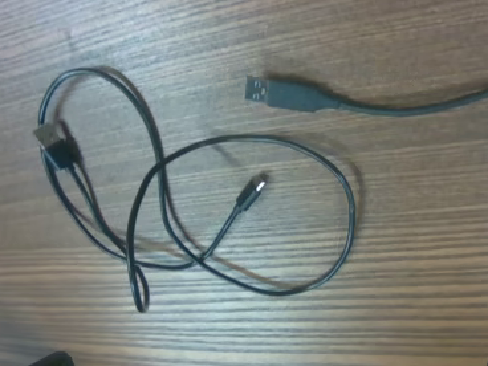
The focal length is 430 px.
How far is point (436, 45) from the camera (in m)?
0.198
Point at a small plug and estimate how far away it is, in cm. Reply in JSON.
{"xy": [251, 192], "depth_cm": 25.2}
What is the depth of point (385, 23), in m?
0.199
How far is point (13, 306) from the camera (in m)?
0.363
